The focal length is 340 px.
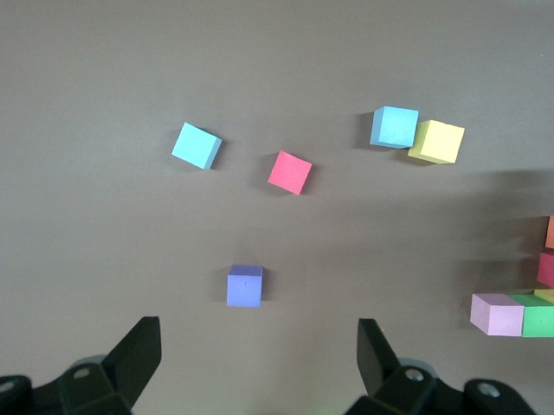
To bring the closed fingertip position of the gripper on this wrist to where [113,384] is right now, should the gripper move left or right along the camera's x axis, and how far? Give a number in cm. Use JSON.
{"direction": "left", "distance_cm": 4.6}

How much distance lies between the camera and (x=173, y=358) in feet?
2.244

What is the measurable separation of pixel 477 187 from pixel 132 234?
0.673 meters

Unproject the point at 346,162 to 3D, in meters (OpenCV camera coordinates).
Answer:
(0.127, -0.091, 0.635)

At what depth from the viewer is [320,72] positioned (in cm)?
61.4

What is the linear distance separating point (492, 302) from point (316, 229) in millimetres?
356

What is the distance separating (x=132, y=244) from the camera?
0.653 metres

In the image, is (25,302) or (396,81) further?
(25,302)

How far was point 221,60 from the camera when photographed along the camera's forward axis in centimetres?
61.0

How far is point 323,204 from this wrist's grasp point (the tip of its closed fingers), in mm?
496

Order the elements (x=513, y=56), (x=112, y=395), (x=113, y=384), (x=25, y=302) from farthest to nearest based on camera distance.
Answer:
(x=25, y=302) > (x=513, y=56) > (x=113, y=384) > (x=112, y=395)

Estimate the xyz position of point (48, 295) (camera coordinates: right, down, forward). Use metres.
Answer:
(-0.462, 0.168, 0.665)

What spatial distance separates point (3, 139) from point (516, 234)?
100.2cm

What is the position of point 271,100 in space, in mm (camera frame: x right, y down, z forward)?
(-15, -205, 620)

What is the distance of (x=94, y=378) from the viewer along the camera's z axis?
10.4 cm

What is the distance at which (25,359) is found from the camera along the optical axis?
682 mm

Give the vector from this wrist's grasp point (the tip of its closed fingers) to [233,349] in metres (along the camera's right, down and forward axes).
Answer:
(-0.084, 0.221, 0.518)

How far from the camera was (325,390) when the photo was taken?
2.277ft

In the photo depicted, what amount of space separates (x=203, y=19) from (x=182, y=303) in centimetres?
54.0

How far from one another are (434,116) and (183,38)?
48.3cm

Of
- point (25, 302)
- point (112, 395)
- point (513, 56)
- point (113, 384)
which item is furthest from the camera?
point (25, 302)

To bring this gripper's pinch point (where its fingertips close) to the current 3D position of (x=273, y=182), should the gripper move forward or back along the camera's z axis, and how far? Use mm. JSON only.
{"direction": "forward", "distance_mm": 414}

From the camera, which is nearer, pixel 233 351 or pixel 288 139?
pixel 288 139

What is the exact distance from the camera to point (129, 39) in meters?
0.605

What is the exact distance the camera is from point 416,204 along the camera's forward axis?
25.42 inches

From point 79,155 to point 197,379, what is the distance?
1.654ft
